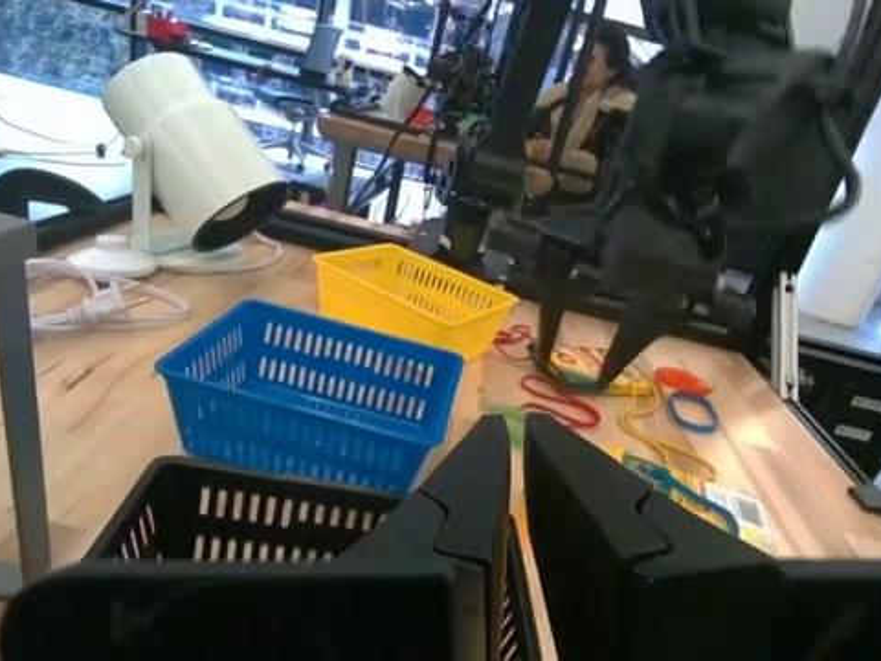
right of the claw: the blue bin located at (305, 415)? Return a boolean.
false
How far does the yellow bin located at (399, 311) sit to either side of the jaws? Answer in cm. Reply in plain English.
Laterally, the yellow bin located at (399, 311) lies away from the gripper tips by 6.4 centimetres left.
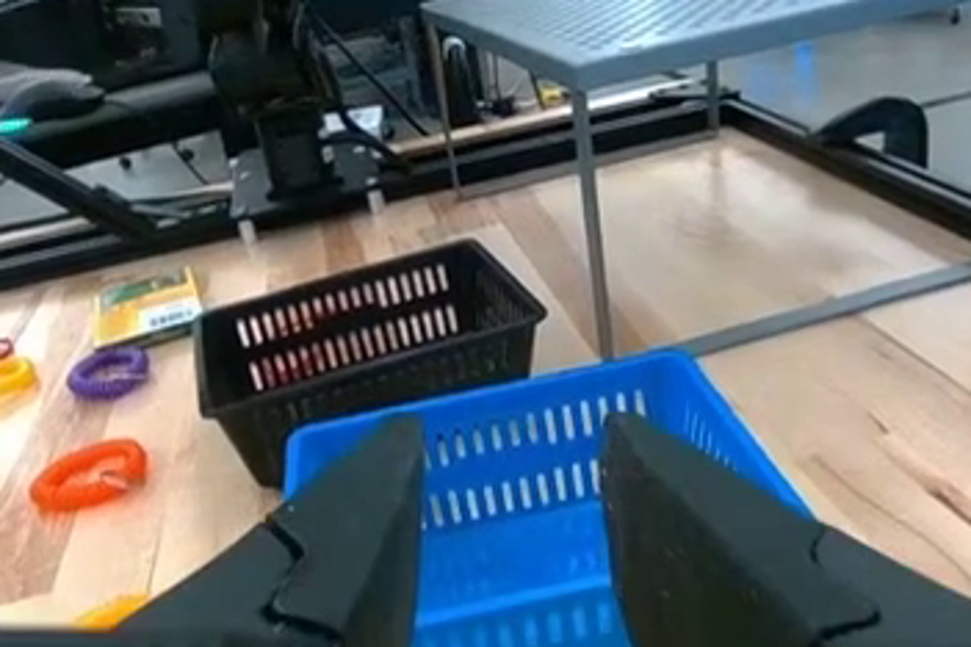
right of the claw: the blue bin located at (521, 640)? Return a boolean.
true
